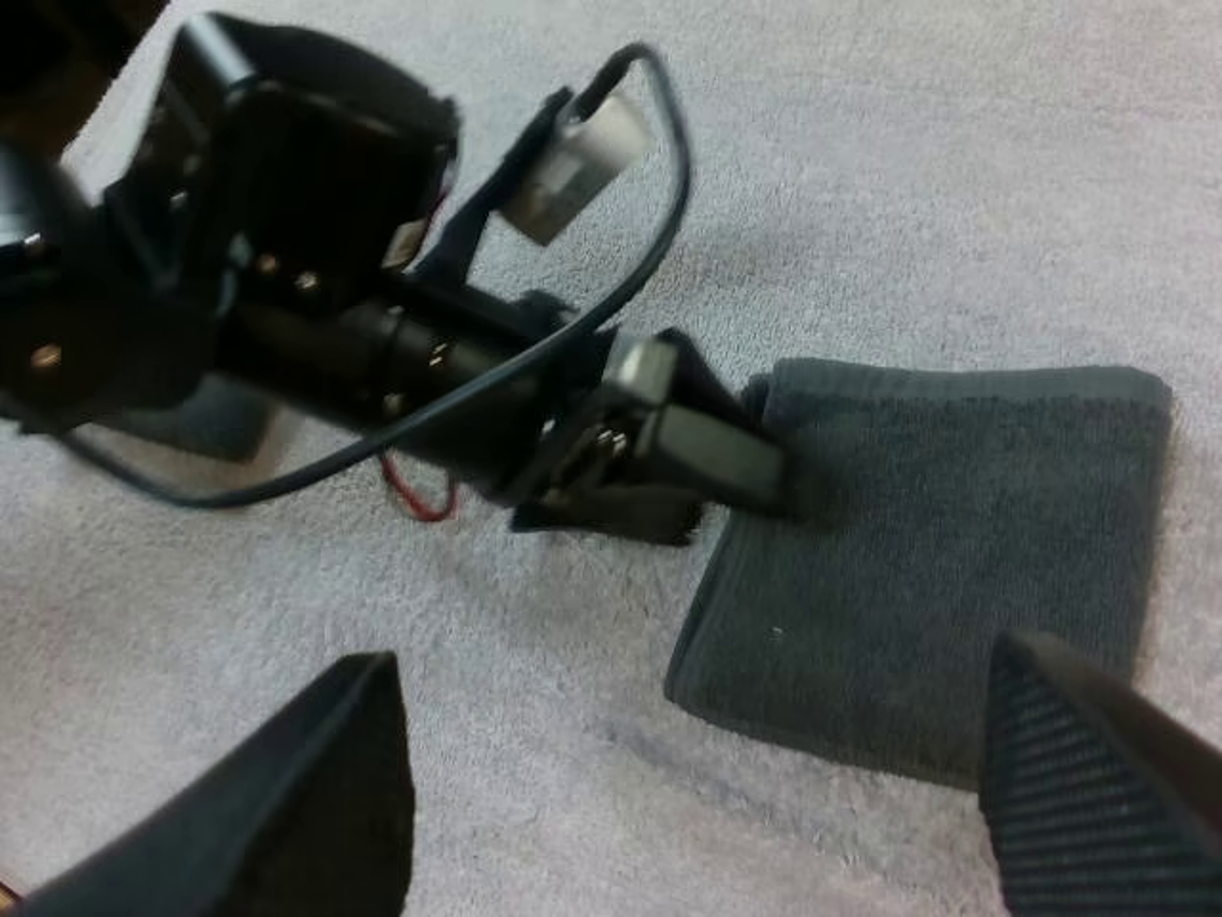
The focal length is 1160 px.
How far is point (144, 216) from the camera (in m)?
0.296
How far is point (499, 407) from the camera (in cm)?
33.8
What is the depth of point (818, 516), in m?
0.429
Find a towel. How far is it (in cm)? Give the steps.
Location: (953, 554)
Edges: (880, 770), (964, 372)
Size in the image = √((964 − 880)² + (770 − 372)²) = 407 px
True size ≈ 15.1 cm
Depth = focal length × true size / size in the image = 1160 × 15.1 / 407 = 43.0 cm
